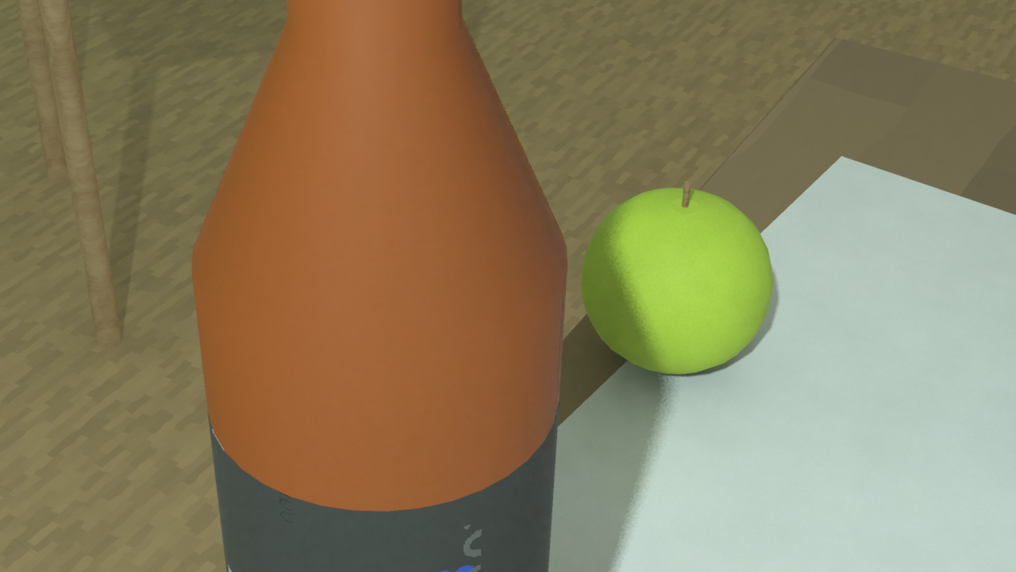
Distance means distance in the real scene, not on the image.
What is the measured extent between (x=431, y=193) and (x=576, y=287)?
150.8 centimetres

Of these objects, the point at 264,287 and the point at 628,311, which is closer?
the point at 264,287

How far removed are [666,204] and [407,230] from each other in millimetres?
289

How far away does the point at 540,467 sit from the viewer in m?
0.30

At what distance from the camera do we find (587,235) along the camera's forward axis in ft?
6.09

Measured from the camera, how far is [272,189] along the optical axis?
0.26 meters

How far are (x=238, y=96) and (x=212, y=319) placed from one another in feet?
6.27

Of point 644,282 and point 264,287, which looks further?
point 644,282

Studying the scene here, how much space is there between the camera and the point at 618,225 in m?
0.54

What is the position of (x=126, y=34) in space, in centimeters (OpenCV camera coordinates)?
(-60.5, -39.8, 229.2)

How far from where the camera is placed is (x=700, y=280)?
519mm

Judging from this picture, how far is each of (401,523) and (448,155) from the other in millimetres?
76

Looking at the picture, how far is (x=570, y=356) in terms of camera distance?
57.2 cm

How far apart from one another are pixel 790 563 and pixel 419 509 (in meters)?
0.23

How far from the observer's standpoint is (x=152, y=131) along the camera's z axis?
2043 millimetres

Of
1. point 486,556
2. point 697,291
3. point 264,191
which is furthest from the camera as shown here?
point 697,291

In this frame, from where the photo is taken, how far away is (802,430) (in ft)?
1.76

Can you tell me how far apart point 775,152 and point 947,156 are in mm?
85

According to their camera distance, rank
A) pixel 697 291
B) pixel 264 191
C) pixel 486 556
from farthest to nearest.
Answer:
1. pixel 697 291
2. pixel 486 556
3. pixel 264 191

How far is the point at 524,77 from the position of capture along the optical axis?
2211 mm

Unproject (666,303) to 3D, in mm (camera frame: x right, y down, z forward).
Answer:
(57, 6, 520)

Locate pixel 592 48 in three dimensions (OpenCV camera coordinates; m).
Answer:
(0.135, -0.378, 2.301)

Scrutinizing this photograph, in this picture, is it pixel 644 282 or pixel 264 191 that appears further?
pixel 644 282
